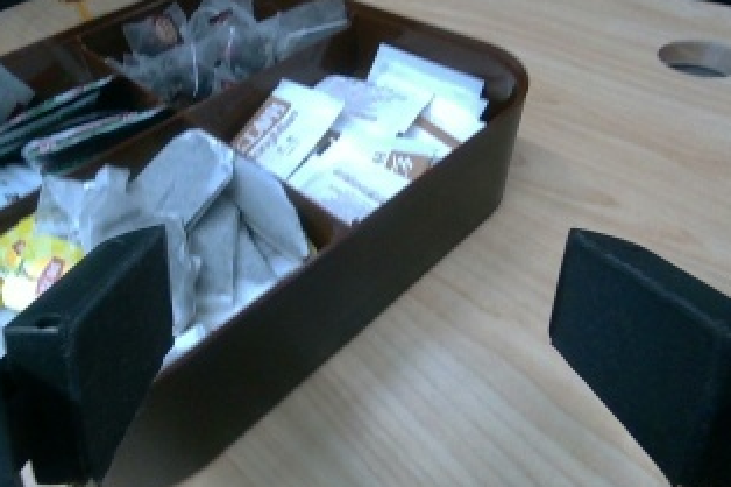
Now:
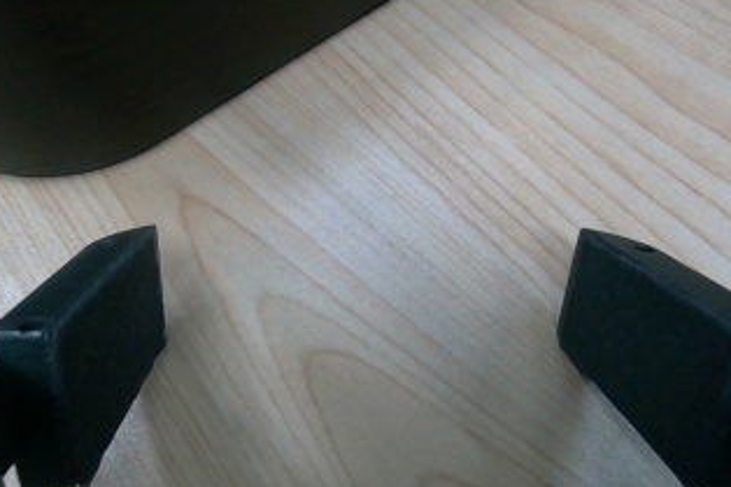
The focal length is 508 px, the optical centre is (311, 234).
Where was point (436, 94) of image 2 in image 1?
[393, 410]
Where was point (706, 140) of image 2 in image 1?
[586, 439]
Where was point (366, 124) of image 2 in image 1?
[345, 440]
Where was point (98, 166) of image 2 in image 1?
[167, 484]
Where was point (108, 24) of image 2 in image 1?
[178, 426]
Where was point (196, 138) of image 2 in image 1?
[231, 458]
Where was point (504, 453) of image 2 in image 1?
out of view
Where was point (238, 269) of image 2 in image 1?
out of view
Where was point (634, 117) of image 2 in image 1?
[533, 421]
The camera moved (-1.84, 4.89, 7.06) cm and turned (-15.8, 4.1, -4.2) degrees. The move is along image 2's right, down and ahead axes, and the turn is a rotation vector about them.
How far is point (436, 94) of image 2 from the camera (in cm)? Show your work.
Match in image 1: (393, 410)
Lens distortion: small
With the camera's turn undone = (393, 410) rotated by (15.8, -4.1, 4.2) degrees = (345, 266)
Shift in y = 266 - 94 = 172 px
Pixels from centre = 266 - 234 = 32 px
Depth = (focal length * move down - pixels from centre * move ahead) / shift = (508 * 4.89 - 32 * 7.06) / 172 = (2484.12 - 225.92) / 172 = 2258.2 / 172 = 13.1 cm
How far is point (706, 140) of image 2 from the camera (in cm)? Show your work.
Match in image 1: (586, 439)
Lens distortion: small
With the camera's turn undone = (586, 439) rotated by (15.8, -4.1, 4.2) degrees = (514, 301)
Shift in x = 514 - 706 = -192 px
Pixels from centre = 514 - 311 = 203 px
Depth = (focal length * move right - pixels from centre * move ahead) / shift = (508 * (-1.84) - 203 * 7.06) / (-192) = (-934.72 - 1433.18) / (-192) = -2367.9 / (-192) = 12.3 cm
